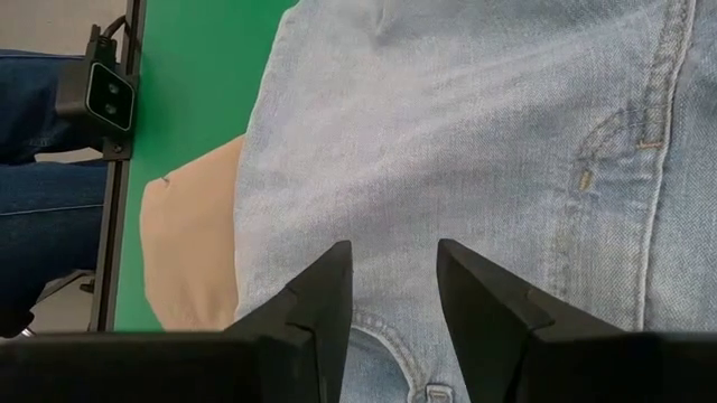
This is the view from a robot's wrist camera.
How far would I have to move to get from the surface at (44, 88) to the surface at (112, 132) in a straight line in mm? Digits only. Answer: 323
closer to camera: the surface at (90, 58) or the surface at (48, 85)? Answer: surface at (90, 58)
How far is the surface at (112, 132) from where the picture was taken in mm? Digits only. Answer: 295
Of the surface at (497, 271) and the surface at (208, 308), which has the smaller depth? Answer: surface at (497, 271)
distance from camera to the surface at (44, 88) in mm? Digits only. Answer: 495
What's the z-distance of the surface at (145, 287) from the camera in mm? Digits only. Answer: 284
